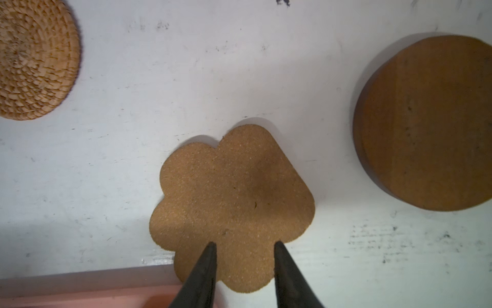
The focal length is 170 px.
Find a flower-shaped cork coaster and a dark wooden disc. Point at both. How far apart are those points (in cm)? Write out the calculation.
Flower-shaped cork coaster: at (238, 200), depth: about 13.4 cm
Dark wooden disc: at (422, 117), depth: about 11.9 cm
Offset in the image plane: about 14.1 cm
Depth offset = 13.4 - 11.9 = 1.5 cm
Distance = sqrt(offset in the image plane^2 + depth offset^2) = sqrt(14.1^2 + 1.5^2) = 14.2 cm
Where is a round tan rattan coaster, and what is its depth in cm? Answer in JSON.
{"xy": [40, 50], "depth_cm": 14.0}
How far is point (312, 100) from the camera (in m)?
0.133
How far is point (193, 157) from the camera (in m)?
0.135
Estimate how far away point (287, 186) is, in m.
0.131
